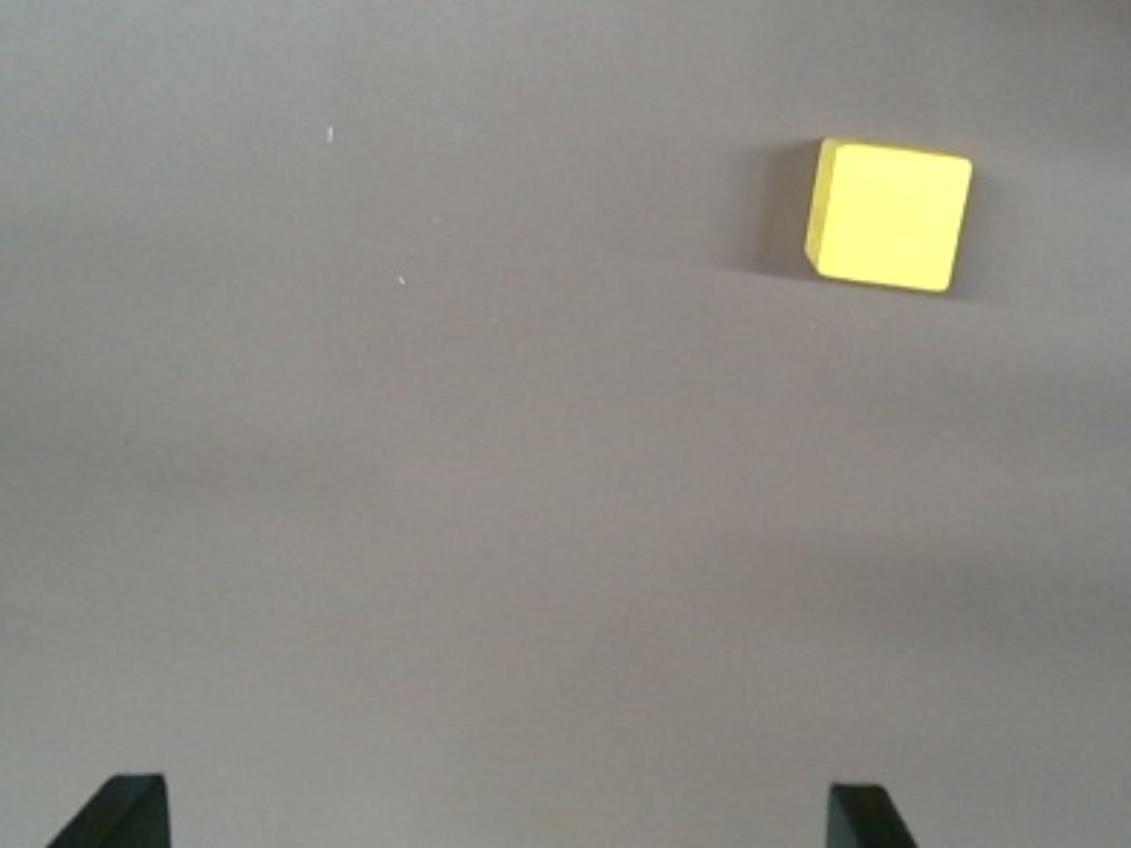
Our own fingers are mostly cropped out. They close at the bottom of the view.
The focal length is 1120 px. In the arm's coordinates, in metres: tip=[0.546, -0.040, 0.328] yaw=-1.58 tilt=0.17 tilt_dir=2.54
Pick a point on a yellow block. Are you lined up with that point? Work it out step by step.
Yellow block: at (886, 204)
Where the gripper would land: (621, 346)
Error right in the picture ≈ 0.100 m
Error up in the picture ≈ 0.065 m
Picture right, in the arm's axes = (cos(yaw), sin(yaw)) = (cos(-1.58), sin(-1.58)) = (-0.009, -1.000)
Picture up, in the arm's axes = (-sin(yaw), cos(yaw)) = (1.000, -0.009)
Move = error right × picture right + error up × picture up = 0.100 × (-0.009, -1.000) + 0.065 × (1.000, -0.009) = (0.064, -0.101) m
New position = tip + move = (0.546, -0.040) + (0.064, -0.101) = (0.610, -0.141) m
Distance to move = √(0.064² + (-0.101)²) = 0.120 m
Lined up (within 0.02 m)? 0.120 ≥ 0.02, so no
